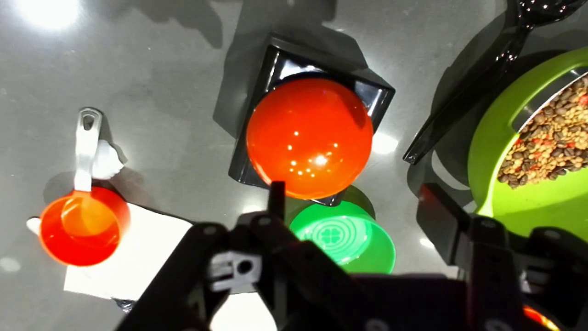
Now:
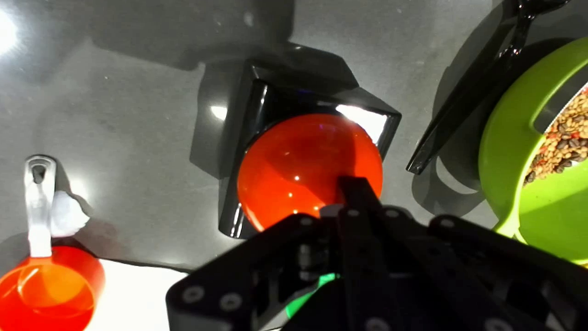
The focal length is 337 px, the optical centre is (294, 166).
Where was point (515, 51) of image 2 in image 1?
[511, 57]
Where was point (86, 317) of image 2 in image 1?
[110, 249]
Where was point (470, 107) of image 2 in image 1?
[466, 107]
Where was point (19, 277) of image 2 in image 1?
[63, 207]
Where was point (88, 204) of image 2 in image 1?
[124, 155]
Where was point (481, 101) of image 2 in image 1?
[477, 102]
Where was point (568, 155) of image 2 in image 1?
[562, 163]
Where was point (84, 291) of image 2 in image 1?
[113, 226]
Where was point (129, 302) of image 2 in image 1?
[148, 245]
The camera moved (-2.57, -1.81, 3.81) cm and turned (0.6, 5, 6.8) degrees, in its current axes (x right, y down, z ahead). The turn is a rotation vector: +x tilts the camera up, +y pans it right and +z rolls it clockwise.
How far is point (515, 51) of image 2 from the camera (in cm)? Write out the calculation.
Match in image 1: (511, 57)
Lens distortion: small
Corrected for the turn = (511, 57) rotated by (-0.6, -5, -6.8) degrees = (458, 44)
Parallax in x = 458 - 515 = -57 px
Pixels from centre = 458 - 294 = 164 px
Depth = (focal length × move right - pixels from centre × move ahead) / parallax = (337 × (-2.57) - 164 × 3.81) / (-57) = (-866.09 - 624.84) / (-57) = -1490.93 / (-57) = 26.2 cm
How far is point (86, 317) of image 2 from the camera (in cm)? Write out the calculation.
Match in image 1: (110, 249)
Lens distortion: small
Corrected for the turn = (110, 249) rotated by (-0.6, -5, -6.8) degrees = (81, 281)
Parallax in y = 281 - 317 = -36 px
Pixels from centre = 281 - 166 = 115 px
Depth = (focal length × move down - pixels from centre × move ahead) / parallax = (337 × (-1.81) - 115 × 3.81) / (-36) = (-609.97 - 438.15) / (-36) = -1048.12 / (-36) = 29.1 cm
